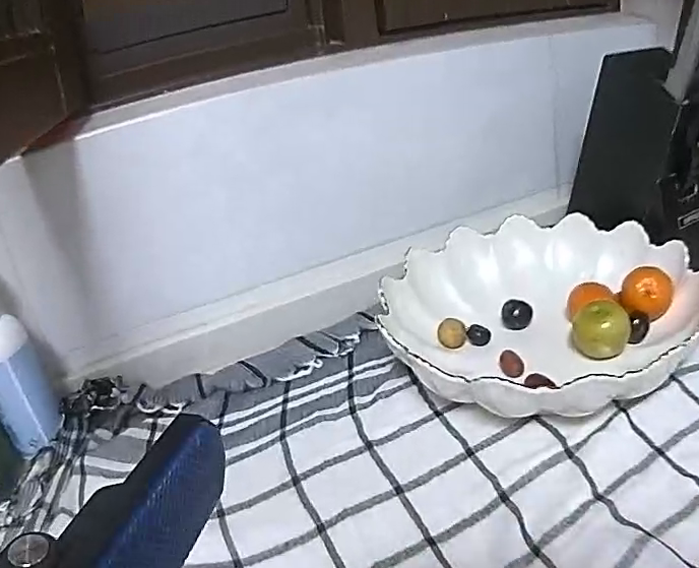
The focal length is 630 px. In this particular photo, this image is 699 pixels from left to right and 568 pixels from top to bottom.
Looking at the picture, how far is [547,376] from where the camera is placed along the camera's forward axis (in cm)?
47.9

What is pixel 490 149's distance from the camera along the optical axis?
2.172 feet

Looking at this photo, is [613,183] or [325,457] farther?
[613,183]

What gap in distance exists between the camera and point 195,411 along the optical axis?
53.7 cm

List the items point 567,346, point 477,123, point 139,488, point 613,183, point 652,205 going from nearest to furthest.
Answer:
point 139,488
point 567,346
point 652,205
point 613,183
point 477,123

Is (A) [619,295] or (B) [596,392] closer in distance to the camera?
(B) [596,392]

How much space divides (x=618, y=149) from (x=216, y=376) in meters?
0.445

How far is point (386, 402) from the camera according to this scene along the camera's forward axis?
1.643ft

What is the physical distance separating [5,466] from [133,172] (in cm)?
28.2

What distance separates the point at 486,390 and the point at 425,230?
0.281 metres

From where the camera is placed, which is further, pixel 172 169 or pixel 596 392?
pixel 172 169

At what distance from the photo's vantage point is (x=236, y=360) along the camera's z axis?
60.7 cm

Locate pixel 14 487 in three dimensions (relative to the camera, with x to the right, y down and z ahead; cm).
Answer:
(-29.9, 17.6, 46.9)

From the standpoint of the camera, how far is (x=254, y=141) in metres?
0.557

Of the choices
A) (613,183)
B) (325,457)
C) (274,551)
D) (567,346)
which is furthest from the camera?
(613,183)

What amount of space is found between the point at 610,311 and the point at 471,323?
0.131 meters

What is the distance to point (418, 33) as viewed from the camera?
0.639 metres

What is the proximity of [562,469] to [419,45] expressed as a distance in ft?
1.395

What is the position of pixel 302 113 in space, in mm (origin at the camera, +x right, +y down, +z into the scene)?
(-47, -156, 564)

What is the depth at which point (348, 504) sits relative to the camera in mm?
417

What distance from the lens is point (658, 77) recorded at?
1.584 ft

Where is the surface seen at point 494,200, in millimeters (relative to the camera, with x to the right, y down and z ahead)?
(164, -95, 694)

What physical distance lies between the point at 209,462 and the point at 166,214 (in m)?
0.475
